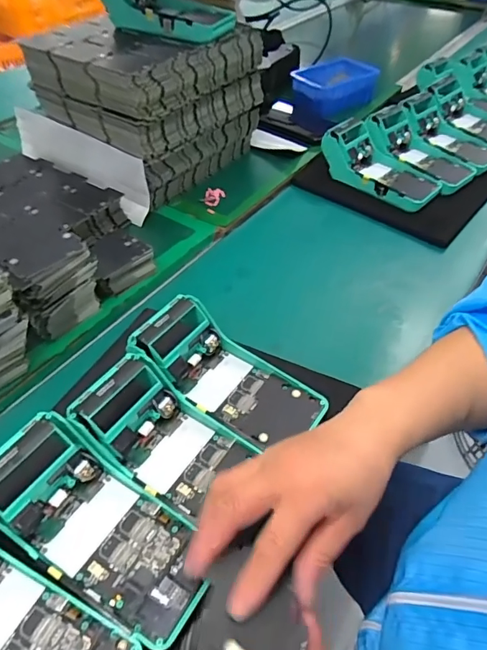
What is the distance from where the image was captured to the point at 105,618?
0.292 m

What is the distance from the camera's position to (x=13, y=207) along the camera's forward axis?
1.839ft

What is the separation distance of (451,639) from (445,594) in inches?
0.75

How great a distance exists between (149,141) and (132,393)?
0.309 metres

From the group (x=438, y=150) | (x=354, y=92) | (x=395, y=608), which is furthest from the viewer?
(x=354, y=92)

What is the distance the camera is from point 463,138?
0.726 meters

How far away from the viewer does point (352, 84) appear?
2.741ft

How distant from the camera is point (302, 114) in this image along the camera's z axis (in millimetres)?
895

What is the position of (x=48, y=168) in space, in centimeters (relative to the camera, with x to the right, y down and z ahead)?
(-25.4, -20.4, 61.9)

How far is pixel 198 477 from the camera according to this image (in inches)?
14.13

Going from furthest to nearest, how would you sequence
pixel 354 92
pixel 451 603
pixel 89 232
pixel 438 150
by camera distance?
pixel 354 92, pixel 438 150, pixel 89 232, pixel 451 603

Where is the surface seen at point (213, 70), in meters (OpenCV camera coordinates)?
(-0.035, -0.305, 0.563)

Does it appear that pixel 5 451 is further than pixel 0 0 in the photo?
No

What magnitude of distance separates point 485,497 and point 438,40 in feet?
5.410

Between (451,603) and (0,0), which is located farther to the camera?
(0,0)

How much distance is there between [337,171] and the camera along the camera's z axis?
67.1 cm

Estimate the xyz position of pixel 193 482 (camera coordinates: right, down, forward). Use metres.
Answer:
(-0.038, 0.123, 0.356)

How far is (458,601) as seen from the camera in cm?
20.4

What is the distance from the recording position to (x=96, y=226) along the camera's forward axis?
1.897ft

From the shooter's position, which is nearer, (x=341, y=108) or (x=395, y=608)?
(x=395, y=608)

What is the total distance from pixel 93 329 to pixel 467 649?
0.414m

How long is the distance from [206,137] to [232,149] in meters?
0.066

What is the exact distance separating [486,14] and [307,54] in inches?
20.50
